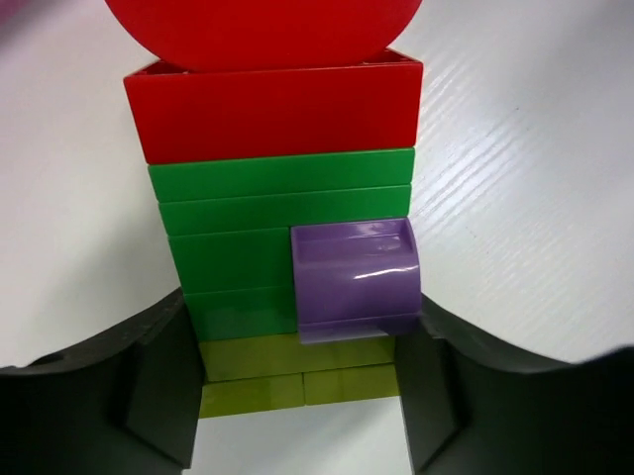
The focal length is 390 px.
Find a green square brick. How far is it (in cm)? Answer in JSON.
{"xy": [267, 175], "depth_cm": 9.2}
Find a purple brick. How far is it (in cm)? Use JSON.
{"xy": [358, 269], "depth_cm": 9.5}
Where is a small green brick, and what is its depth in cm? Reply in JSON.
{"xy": [223, 215], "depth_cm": 9.7}
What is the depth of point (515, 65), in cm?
14.8
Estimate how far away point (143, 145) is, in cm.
8.7
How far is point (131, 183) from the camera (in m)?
0.14
